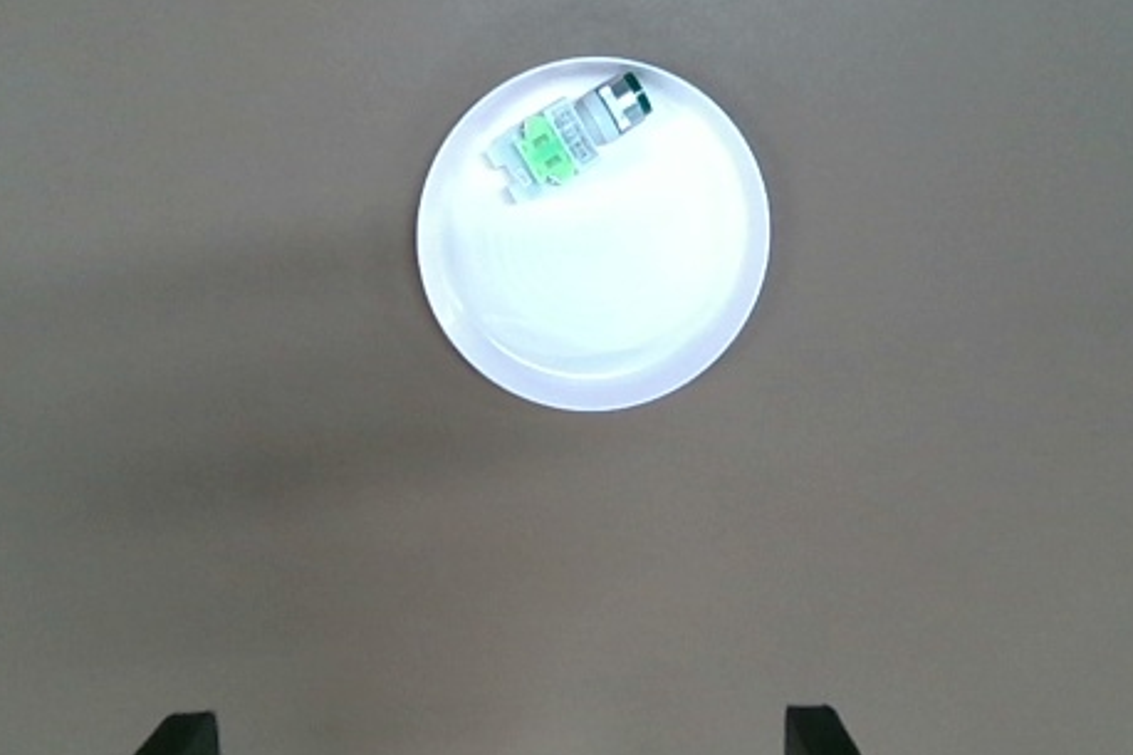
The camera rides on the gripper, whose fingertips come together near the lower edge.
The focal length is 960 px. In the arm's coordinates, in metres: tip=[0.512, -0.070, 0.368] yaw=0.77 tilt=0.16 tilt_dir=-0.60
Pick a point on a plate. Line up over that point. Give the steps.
Plate: pixel (597, 293)
Where the gripper would land: (518, 306)
Offset right in the image ≈ 0.042 m
Offset up in the image ≈ 0.006 m
Image right, in the arm's axes = (cos(yaw), sin(yaw)) = (cos(0.77), sin(0.77)) = (0.718, 0.696)
Image up, in the arm's axes = (-sin(yaw), cos(yaw)) = (-0.696, 0.718)
Move = offset right × image right + offset up × image up = 0.042 × (0.718, 0.696) + 0.006 × (-0.696, 0.718) = (0.026, 0.034) m
Goal = tip + move = (0.512, -0.070) + (0.026, 0.034) = (0.538, -0.036) m
Distance to move = √(0.026² + 0.034²) = 0.043 m
Lined up to begin with (within 0.02 m)? 0.043 ≥ 0.02, so no
